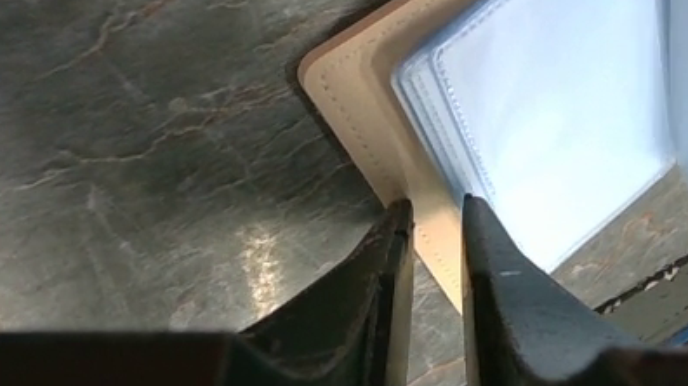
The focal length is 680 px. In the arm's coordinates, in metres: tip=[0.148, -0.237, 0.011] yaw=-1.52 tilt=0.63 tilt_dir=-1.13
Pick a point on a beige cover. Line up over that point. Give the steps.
Beige cover: at (363, 98)
Spot straight below the gripper: (428, 209)
Error right in the image ≈ -0.012 m
Error up in the image ≈ 0.034 m
Image right, in the arm's axes = (cos(yaw), sin(yaw)) = (cos(-1.52), sin(-1.52)) = (0.051, -0.999)
Image up, in the arm's axes = (-sin(yaw), cos(yaw)) = (0.999, 0.051)
Move = error right × image right + error up × image up = -0.012 × (0.051, -0.999) + 0.034 × (0.999, 0.051) = (0.033, 0.014) m
Target = tip + move = (0.148, -0.237) + (0.033, 0.014) = (0.181, -0.223) m
Distance to move = √(0.033² + 0.014²) = 0.036 m
Already lined up (within 0.02 m)? 0.036 ≥ 0.02, so no
